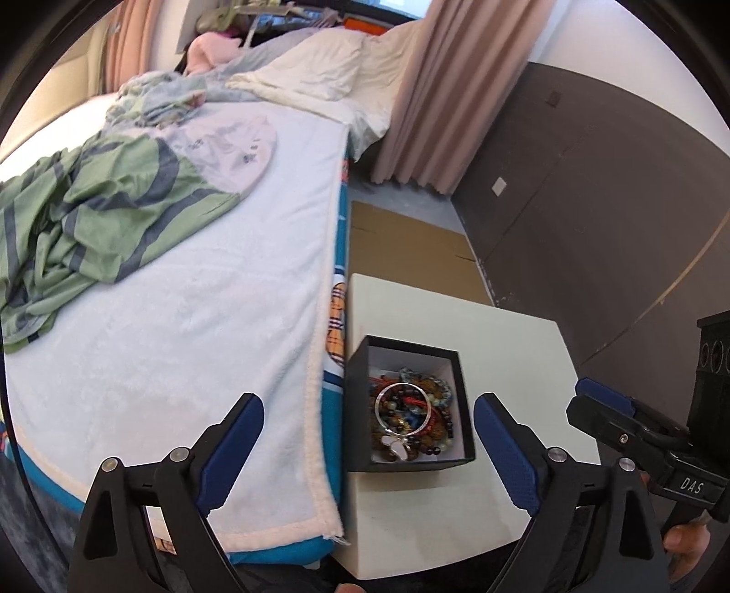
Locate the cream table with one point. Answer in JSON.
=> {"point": [511, 338]}
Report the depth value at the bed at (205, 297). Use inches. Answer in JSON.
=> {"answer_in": 11.1}
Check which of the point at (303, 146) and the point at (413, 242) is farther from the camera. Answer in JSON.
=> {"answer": "point at (413, 242)"}
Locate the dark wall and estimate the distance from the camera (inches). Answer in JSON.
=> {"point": [593, 205], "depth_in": 27.8}
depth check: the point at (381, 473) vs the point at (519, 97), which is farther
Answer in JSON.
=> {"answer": "point at (519, 97)"}
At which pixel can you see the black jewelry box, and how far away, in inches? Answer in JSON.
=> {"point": [450, 361], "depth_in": 11.0}
